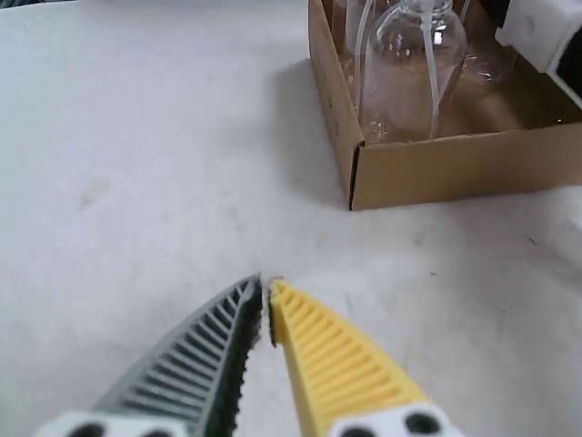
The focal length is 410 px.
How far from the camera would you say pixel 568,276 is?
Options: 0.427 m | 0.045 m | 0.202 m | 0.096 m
0.202 m
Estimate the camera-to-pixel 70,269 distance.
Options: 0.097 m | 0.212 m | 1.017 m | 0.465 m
0.212 m
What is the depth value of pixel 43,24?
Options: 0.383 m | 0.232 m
0.383 m
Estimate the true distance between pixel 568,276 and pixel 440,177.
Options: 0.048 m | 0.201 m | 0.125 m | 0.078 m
0.078 m
